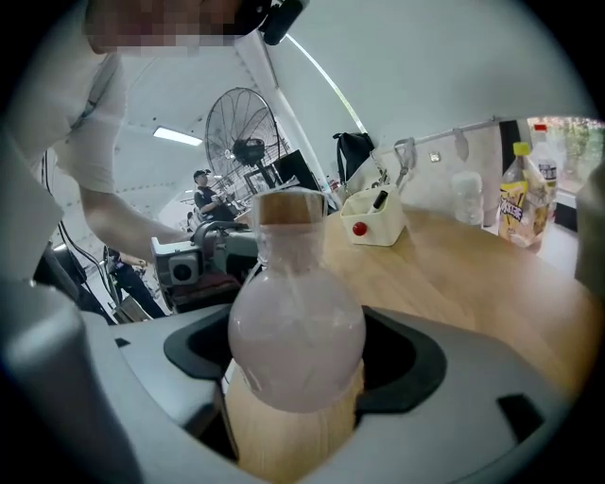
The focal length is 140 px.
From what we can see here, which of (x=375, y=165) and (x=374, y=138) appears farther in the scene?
(x=374, y=138)

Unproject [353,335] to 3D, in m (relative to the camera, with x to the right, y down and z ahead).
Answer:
(0.030, 0.055, 0.070)

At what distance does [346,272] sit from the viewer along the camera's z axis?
279mm

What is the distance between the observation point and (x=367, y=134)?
2.576ft

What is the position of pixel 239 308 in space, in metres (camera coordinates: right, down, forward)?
(-0.036, 0.042, 0.076)

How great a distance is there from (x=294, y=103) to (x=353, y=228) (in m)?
2.544

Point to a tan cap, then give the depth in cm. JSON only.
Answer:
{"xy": [291, 211], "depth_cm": 7.7}

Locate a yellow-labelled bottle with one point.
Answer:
(518, 204)

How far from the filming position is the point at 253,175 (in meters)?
1.431

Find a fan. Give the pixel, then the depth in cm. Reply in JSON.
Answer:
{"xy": [240, 142], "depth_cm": 79.2}

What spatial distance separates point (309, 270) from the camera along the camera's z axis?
0.084 m

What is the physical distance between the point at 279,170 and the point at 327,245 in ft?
4.721

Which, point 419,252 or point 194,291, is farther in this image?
point 419,252

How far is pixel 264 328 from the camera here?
0.219ft

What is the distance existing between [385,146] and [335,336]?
752 millimetres

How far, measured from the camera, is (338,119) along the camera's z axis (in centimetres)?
97.5

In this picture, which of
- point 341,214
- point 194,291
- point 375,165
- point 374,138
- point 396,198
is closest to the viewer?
point 194,291

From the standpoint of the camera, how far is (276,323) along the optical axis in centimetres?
6.7

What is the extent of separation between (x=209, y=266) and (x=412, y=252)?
0.327 meters

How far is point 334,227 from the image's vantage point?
0.538m
